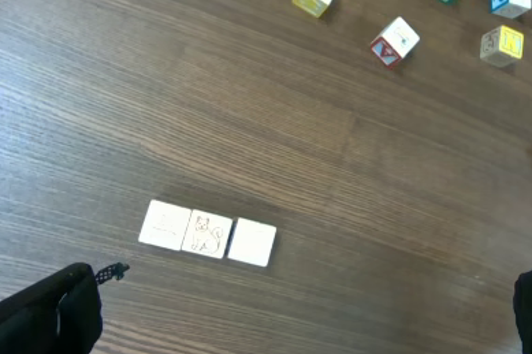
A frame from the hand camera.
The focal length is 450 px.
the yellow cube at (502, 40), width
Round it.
4 centimetres
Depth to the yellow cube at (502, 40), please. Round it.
45 centimetres
